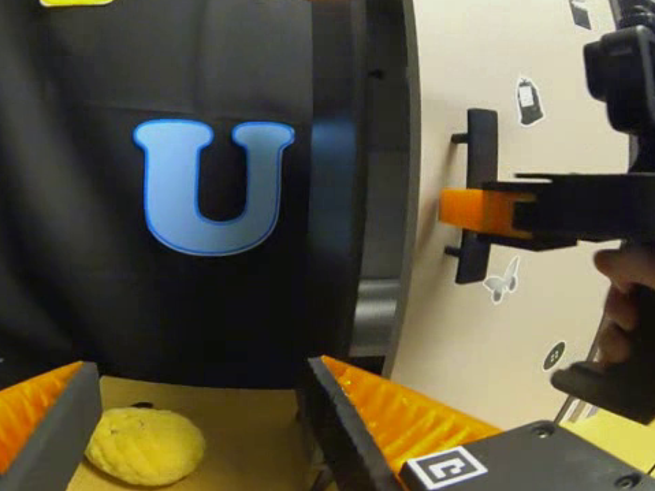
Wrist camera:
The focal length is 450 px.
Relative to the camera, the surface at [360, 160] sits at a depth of 0.405 m.
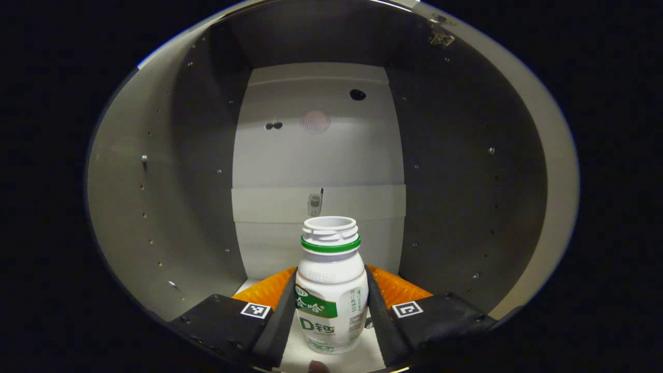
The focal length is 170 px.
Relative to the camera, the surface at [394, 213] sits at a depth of 0.301 m.
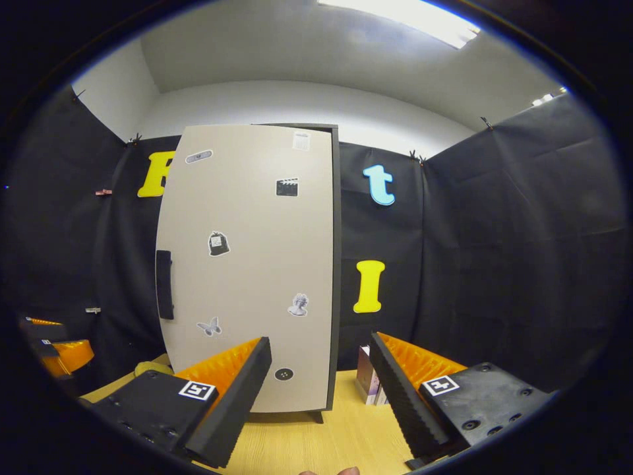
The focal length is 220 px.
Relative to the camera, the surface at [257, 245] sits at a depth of 0.354 m.
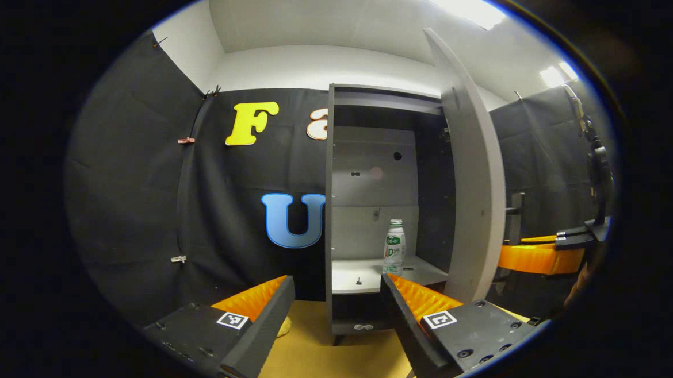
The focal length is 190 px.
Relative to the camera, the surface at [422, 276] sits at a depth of 0.434 m.
